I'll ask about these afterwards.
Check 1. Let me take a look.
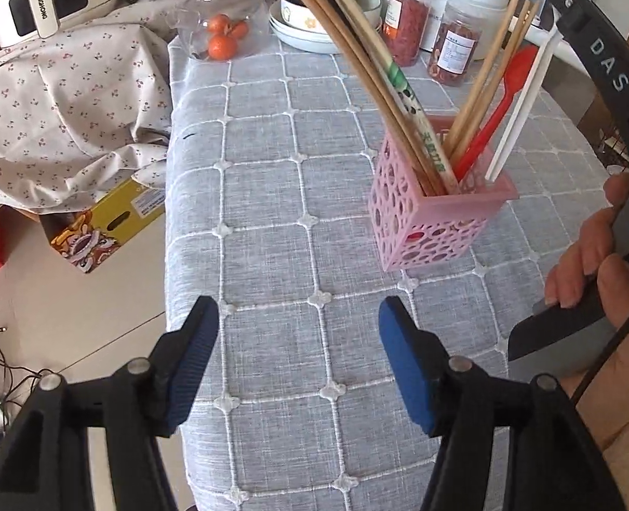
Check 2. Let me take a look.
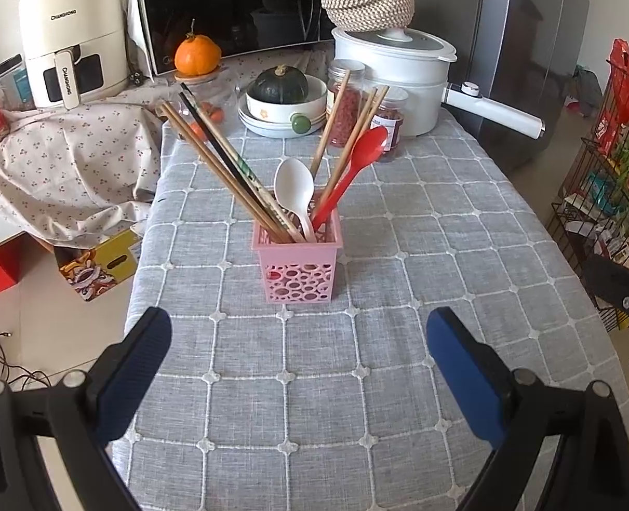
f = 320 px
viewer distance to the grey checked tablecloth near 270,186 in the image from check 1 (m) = 0.28
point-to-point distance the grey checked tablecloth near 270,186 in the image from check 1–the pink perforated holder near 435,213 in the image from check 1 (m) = 0.16
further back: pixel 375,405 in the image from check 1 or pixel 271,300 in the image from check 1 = pixel 271,300 in the image from check 1
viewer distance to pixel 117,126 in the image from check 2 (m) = 0.50
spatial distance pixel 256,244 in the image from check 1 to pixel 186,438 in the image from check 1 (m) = 0.16
